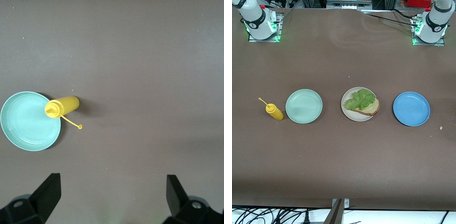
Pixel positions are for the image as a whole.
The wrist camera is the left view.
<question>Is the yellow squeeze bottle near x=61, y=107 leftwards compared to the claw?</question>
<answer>yep</answer>
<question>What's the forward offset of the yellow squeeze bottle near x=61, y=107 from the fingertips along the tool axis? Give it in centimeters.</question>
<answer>30.7</answer>
